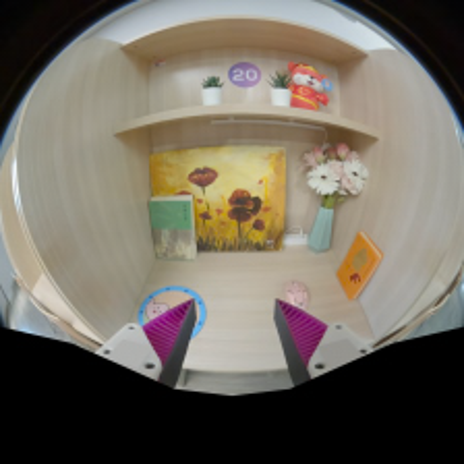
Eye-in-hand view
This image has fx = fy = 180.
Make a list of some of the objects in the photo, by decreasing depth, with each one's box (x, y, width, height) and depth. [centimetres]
1. white power strip: [284, 234, 25, 13]; 73.4 cm
2. green book: [149, 195, 48, 64]; 63.7 cm
3. light blue vase: [309, 207, 25, 46]; 63.0 cm
4. yellow flower painting: [149, 145, 137, 106]; 62.6 cm
5. pink and white flower: [302, 151, 15, 19]; 54.1 cm
6. pink and white flower: [323, 147, 15, 13]; 51.5 cm
7. pink and white flower: [307, 164, 33, 31]; 50.9 cm
8. pink and white flower: [313, 147, 14, 17]; 50.3 cm
9. pink round object: [284, 280, 25, 31]; 50.0 cm
10. pink and white flower: [340, 176, 18, 19]; 47.1 cm
11. pink and white flower: [327, 160, 17, 18]; 46.9 cm
12. pink and white flower: [346, 151, 14, 11]; 46.2 cm
13. pink and white flower: [336, 143, 14, 19]; 45.5 cm
14. orange book: [338, 232, 45, 68]; 43.3 cm
15. potted succulent plant: [203, 77, 21, 29]; 36.0 cm
16. potted succulent plant: [267, 72, 25, 34]; 33.3 cm

